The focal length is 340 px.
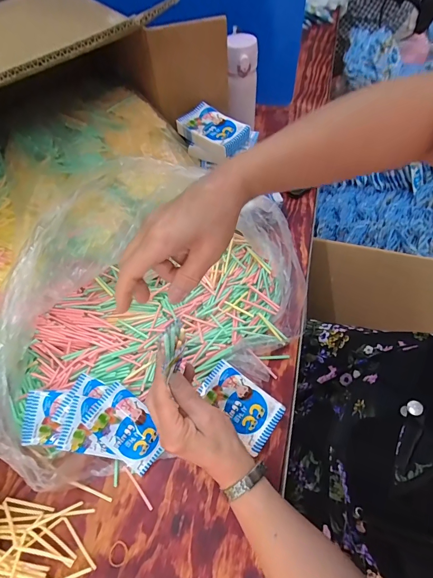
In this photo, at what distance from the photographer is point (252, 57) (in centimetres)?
62.9

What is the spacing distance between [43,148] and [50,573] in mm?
564

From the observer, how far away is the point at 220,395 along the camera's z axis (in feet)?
1.48

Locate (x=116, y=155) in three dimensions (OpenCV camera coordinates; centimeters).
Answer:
(-16.3, -21.9, 54.8)

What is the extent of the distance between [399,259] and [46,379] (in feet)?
2.21

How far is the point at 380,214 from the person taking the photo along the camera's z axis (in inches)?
33.87

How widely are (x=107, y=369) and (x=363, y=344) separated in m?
0.39

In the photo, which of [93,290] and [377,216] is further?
[377,216]

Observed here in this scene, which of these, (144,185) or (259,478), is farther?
(144,185)

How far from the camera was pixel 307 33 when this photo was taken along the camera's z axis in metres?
1.10

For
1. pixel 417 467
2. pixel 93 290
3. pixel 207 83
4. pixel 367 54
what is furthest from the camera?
pixel 367 54

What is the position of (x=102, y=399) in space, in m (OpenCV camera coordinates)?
(-0.147, 0.142, 0.432)

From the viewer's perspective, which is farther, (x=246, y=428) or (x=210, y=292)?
(x=210, y=292)

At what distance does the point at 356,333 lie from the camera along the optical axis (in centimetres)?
54.8

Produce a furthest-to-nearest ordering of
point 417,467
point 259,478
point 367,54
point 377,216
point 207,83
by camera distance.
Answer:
1. point 367,54
2. point 377,216
3. point 207,83
4. point 259,478
5. point 417,467

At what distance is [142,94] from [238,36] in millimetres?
223

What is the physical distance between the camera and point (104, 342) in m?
0.48

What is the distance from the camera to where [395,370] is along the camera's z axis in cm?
37.8

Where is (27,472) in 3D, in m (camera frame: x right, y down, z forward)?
(-0.213, 0.206, 0.377)

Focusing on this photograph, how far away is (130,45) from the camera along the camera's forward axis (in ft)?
1.80

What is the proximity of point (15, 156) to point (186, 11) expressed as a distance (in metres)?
0.66

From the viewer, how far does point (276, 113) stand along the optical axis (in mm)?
817

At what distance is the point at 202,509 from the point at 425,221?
81.8cm
